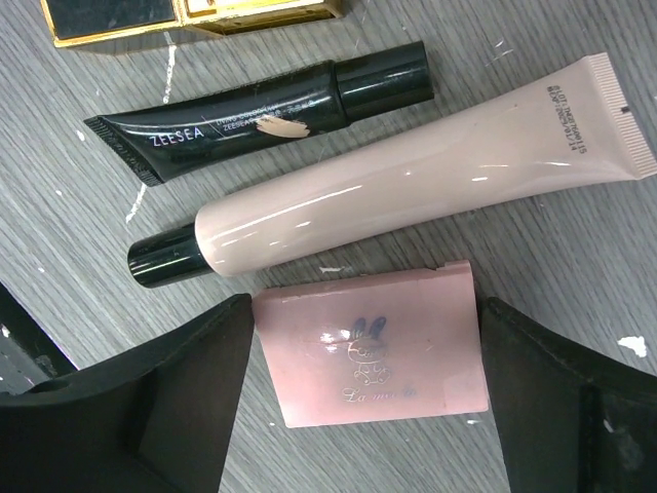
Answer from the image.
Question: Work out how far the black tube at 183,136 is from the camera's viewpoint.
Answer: roughly 12.4cm

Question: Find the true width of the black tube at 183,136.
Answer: roughly 1.7cm

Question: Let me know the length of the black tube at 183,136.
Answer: roughly 9.4cm

